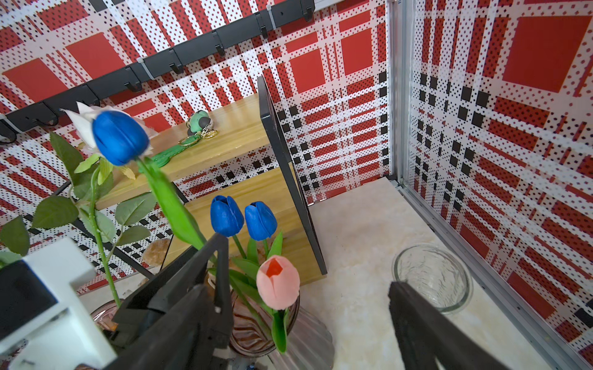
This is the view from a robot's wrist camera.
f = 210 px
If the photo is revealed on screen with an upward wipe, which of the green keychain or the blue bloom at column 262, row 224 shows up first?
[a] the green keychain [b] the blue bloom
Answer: [b] the blue bloom
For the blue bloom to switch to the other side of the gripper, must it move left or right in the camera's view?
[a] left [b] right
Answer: [b] right
